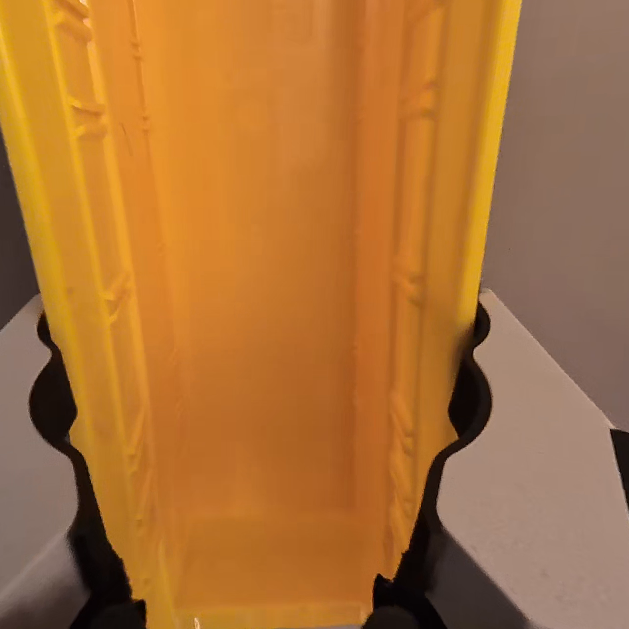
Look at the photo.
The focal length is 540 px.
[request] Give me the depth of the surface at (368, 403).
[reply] 21.7 cm
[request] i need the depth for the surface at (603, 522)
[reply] 7.4 cm
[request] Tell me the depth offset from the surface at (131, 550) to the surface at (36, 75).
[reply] -5.6 cm
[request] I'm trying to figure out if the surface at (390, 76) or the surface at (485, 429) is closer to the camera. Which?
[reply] The surface at (485, 429)
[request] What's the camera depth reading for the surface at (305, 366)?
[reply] 23.4 cm
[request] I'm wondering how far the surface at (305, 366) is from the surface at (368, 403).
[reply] 3.3 cm
